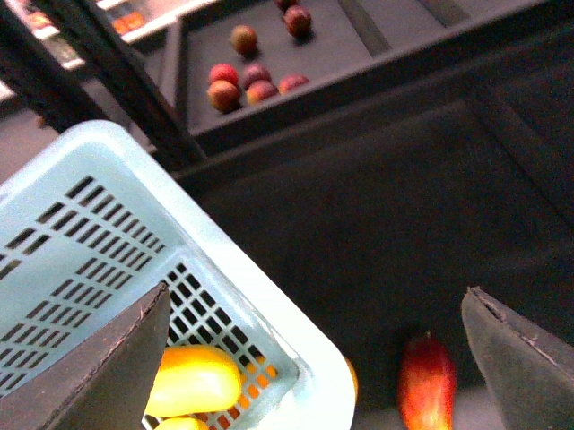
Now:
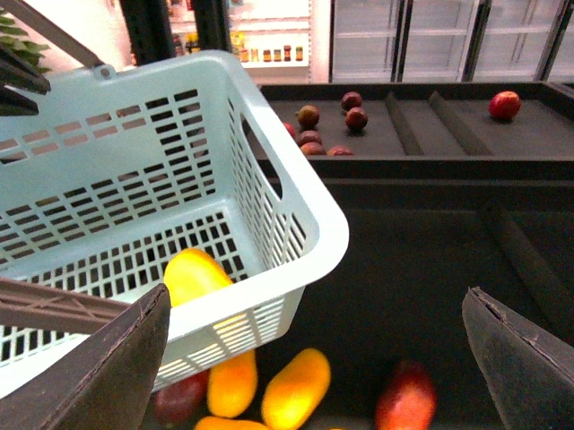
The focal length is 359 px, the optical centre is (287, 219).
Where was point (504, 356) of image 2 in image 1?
on the gripper
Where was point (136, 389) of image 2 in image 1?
on the gripper
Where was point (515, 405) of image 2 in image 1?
on the gripper
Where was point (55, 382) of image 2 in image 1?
on the gripper
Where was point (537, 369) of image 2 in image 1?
on the gripper
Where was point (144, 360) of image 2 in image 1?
on the gripper
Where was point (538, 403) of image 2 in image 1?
on the gripper
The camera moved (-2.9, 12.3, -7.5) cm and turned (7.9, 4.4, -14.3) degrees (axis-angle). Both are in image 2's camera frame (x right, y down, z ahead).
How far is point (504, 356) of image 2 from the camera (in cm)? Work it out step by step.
Match in image 1: it moves with the camera, so can't triangulate
Estimated depth ≈ 8.3 cm
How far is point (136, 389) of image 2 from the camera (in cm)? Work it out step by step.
Match in image 1: it moves with the camera, so can't triangulate
Estimated depth ≈ 8.2 cm
